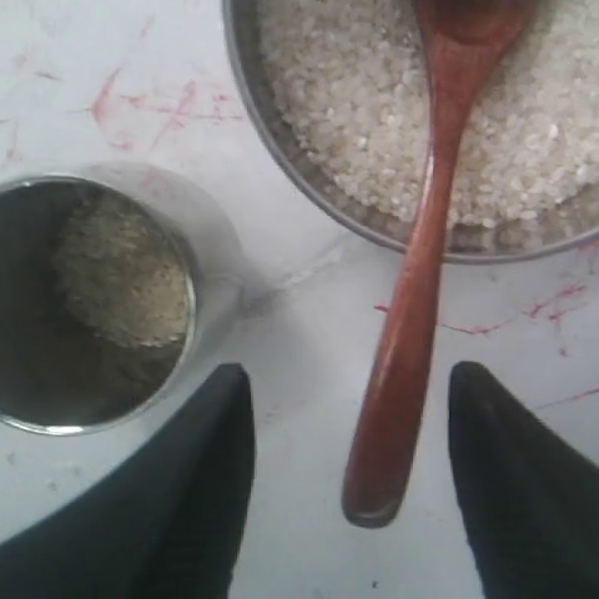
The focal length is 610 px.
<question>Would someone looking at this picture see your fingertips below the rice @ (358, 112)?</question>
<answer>yes</answer>
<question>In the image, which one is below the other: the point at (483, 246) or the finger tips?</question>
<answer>the finger tips</answer>
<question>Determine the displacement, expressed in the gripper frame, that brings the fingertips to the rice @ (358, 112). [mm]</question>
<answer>6 to the right; 53 up; 82 forward</answer>
